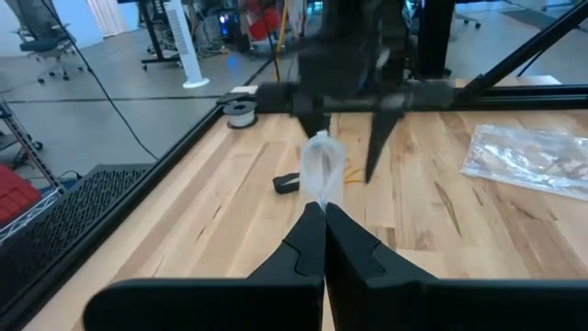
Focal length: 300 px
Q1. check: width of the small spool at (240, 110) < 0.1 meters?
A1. yes

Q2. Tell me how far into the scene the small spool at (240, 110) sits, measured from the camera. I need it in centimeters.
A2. about 61.7 centimeters

